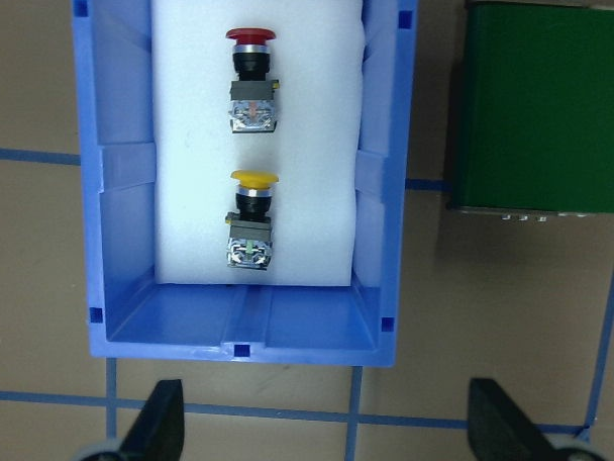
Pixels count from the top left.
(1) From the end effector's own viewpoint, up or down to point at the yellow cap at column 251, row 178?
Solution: up
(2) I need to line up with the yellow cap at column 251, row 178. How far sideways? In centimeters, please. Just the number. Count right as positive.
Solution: -4.8
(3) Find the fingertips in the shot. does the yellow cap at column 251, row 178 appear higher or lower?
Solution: higher
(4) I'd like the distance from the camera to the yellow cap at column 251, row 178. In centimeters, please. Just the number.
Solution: 39.4
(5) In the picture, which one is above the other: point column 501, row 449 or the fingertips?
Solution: the fingertips
